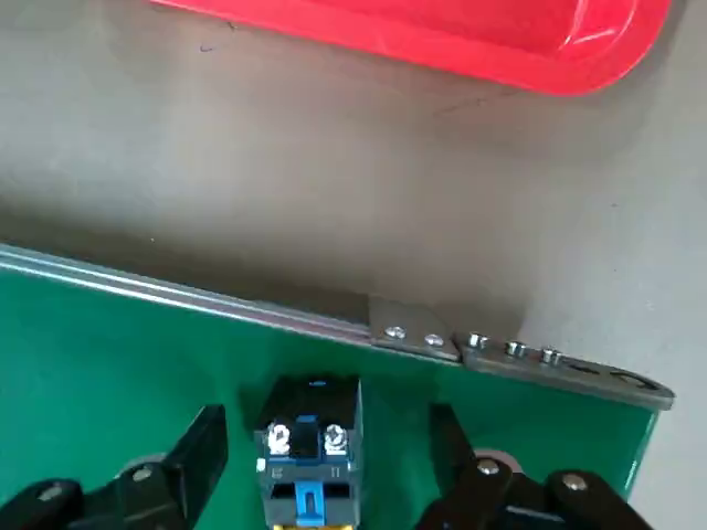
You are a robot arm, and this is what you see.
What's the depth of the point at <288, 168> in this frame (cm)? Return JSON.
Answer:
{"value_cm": 21.2}
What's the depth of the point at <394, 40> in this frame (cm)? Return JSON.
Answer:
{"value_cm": 17.1}
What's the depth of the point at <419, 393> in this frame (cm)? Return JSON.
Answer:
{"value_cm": 15.5}
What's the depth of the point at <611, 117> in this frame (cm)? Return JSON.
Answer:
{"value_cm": 20.4}
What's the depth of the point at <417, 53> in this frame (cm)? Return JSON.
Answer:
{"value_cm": 17.2}
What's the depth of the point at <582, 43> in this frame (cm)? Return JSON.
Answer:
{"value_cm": 18.4}
